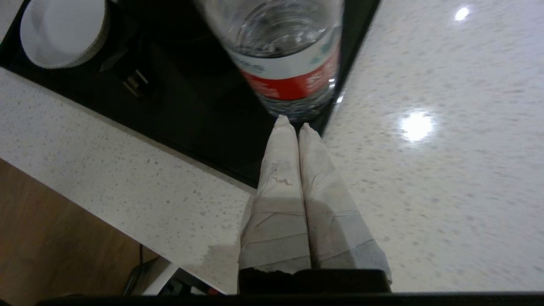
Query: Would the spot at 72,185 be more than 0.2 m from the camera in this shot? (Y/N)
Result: Y
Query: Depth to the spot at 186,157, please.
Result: 0.240 m
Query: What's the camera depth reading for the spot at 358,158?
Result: 0.209 m
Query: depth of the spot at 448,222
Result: 0.190 m
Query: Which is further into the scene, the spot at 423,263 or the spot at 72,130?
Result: The spot at 72,130
